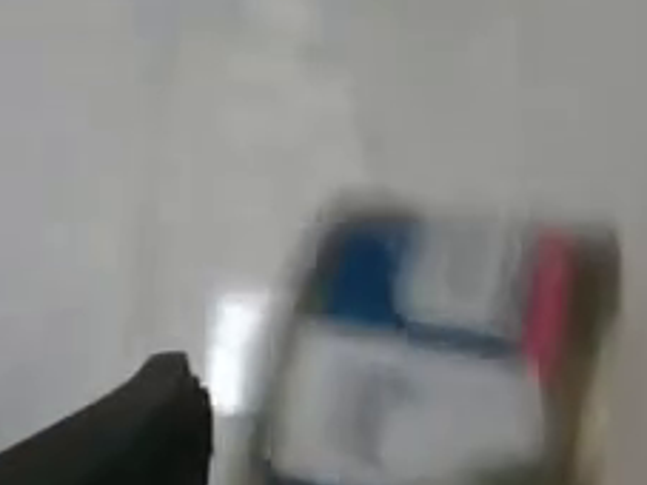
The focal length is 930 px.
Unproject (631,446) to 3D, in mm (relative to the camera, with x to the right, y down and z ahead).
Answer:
(66, 44, 192)

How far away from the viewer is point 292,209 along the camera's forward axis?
206 millimetres

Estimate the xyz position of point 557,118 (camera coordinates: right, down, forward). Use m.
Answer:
(0.053, -0.028, 0.204)

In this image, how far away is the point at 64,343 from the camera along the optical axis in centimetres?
20.6

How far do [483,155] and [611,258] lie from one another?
0.119 feet

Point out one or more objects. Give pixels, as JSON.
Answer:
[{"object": "tin", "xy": [423, 463]}]

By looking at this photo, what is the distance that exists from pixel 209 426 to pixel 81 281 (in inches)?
4.36

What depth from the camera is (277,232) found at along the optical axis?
20.5 cm

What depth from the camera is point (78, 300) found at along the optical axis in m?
0.207

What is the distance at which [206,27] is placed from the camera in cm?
21.3

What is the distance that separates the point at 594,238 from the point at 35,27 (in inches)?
5.30

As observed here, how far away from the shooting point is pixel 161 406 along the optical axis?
0.301 feet

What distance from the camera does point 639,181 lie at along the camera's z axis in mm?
200

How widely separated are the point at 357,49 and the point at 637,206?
0.072 metres

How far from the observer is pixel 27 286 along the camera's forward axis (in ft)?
0.682
